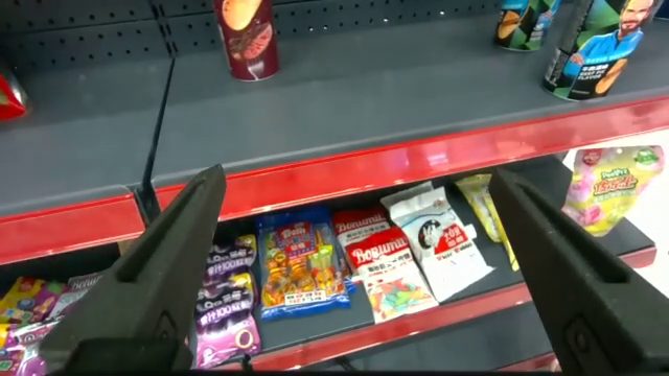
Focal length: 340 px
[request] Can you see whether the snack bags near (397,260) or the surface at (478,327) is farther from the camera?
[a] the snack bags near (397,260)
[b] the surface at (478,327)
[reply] b
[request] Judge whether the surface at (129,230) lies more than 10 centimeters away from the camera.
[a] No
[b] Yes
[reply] b
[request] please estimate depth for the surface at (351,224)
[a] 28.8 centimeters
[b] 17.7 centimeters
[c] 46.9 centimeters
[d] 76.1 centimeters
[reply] d
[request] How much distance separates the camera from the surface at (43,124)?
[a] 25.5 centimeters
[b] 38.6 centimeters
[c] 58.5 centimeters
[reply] b
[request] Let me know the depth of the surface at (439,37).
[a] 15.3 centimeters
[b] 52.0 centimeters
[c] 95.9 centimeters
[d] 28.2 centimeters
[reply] b
